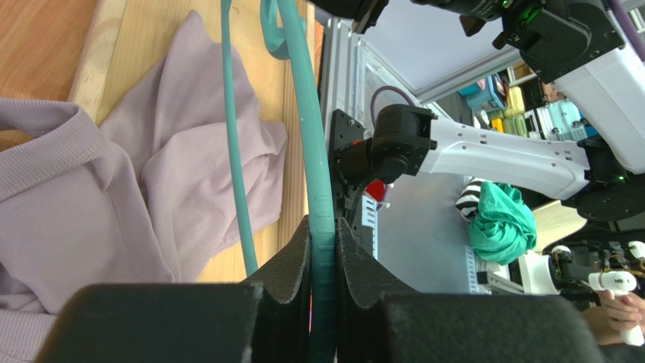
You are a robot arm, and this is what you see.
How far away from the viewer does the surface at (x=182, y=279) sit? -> Roughly 29.5 centimeters from the viewpoint.
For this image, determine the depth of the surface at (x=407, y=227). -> About 60.2 centimeters.
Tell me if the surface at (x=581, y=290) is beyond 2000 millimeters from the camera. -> no
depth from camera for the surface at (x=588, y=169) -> The camera is 38.1 centimeters from the surface at (x=588, y=169).
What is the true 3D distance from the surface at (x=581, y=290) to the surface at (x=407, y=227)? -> Roughly 63.1 centimeters in a straight line.
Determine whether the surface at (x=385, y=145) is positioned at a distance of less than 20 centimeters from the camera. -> no
